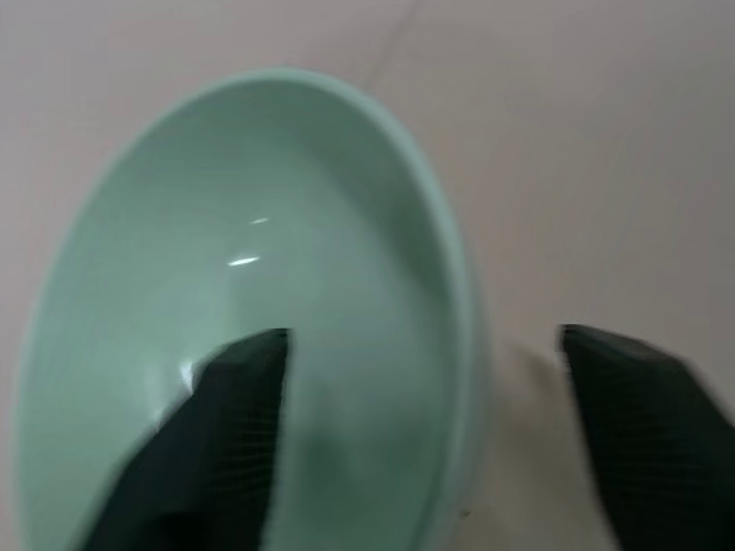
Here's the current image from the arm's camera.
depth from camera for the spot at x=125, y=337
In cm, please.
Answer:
17.9 cm.
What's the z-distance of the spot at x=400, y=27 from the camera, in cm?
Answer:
19.2 cm.
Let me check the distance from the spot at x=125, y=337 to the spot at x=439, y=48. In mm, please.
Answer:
139 mm.
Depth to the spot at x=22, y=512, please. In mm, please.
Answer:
157 mm.
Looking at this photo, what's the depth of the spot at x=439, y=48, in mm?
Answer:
180 mm.
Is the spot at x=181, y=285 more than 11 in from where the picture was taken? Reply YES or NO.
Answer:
NO.
